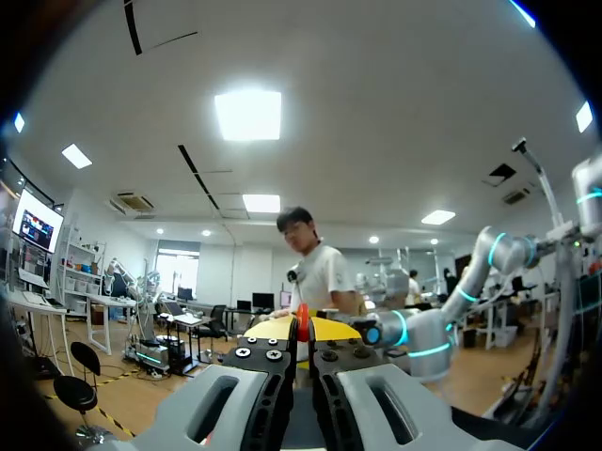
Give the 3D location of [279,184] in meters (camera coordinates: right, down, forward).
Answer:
(-0.365, -0.679, 2.777)

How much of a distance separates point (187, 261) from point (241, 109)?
477.1 cm

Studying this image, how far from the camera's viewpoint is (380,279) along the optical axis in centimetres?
236.6

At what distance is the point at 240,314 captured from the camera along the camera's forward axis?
13.741 feet

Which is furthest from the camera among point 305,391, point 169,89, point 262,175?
point 262,175

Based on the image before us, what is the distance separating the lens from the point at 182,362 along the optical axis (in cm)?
187.0

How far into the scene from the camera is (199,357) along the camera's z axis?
2244 mm

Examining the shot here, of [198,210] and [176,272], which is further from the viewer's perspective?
[176,272]

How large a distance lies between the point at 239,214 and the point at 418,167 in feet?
10.50

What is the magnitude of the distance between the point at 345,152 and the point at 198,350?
3.34 metres

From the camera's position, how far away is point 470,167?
6.714 feet

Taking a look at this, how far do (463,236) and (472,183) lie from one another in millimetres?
3302

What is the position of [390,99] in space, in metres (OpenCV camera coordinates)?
(0.756, -1.181, 1.358)

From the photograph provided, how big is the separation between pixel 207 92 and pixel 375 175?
225.3 centimetres

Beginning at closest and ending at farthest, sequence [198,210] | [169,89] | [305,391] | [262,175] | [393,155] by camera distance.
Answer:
[305,391], [169,89], [393,155], [262,175], [198,210]

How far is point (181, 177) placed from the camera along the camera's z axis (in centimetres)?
236.7

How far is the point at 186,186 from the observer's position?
2.61 m

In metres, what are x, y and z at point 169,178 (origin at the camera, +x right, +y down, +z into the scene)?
(-1.980, -0.792, 2.346)

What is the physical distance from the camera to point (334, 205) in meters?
3.42

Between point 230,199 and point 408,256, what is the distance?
188.56 inches

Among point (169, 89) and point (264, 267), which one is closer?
point (169, 89)

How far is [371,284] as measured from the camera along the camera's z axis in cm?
234.2

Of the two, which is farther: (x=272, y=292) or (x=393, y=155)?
(x=272, y=292)
